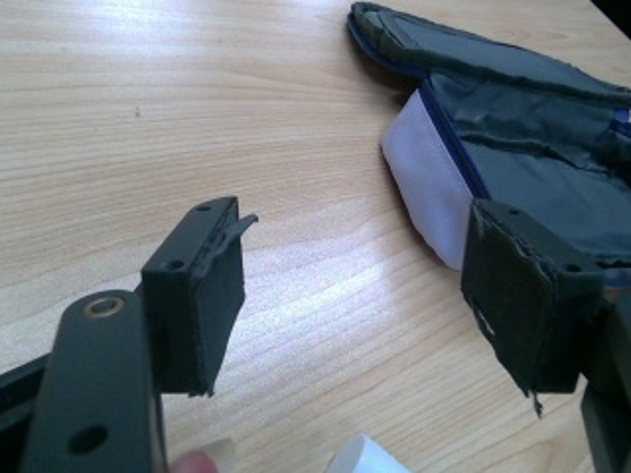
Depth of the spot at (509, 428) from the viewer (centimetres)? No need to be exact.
18
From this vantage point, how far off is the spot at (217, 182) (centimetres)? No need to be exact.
20
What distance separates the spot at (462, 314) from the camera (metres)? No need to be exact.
0.20
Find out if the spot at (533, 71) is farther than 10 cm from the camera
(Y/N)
Y
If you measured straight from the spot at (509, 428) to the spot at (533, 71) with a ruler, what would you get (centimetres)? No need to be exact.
23
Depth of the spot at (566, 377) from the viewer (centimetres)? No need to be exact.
8
